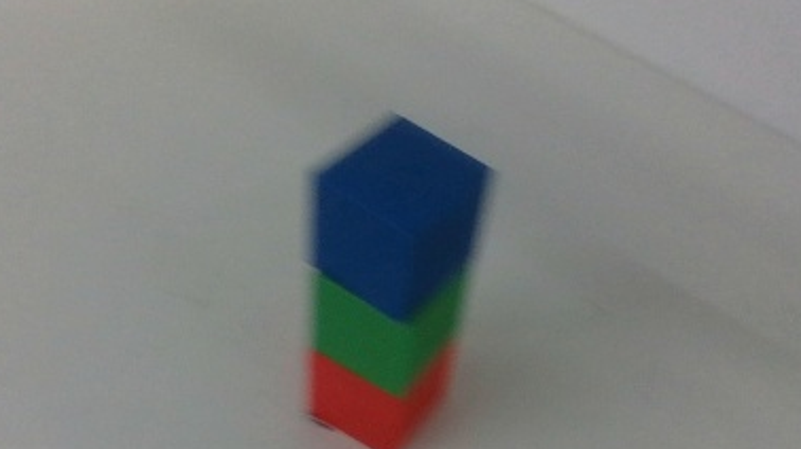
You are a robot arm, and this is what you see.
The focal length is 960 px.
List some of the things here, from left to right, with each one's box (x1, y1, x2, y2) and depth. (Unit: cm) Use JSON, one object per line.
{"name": "blue cube", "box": [312, 116, 490, 322], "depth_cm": 34.8}
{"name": "green cube", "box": [314, 271, 466, 396], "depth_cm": 40.0}

